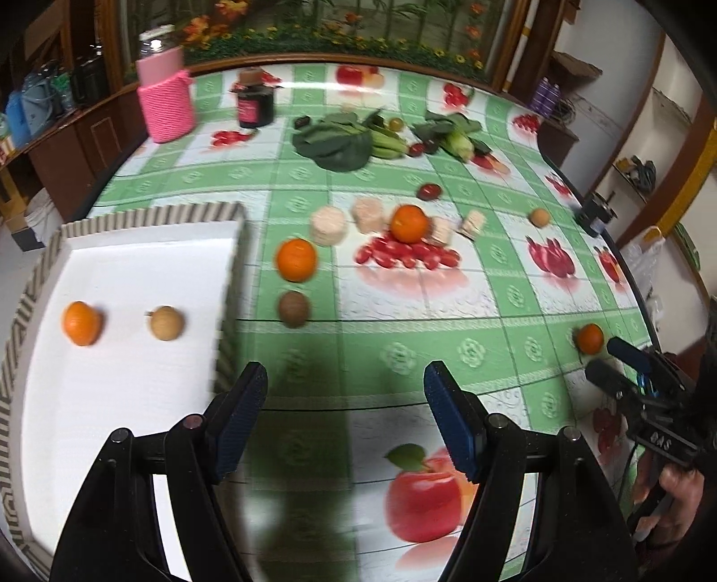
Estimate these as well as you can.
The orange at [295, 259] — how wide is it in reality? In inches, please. 1.2
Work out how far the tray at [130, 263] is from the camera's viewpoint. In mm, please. 186
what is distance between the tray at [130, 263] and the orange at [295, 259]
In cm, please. 15.3
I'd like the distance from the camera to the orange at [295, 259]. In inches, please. 7.3
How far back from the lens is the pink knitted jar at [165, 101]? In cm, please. 24.8
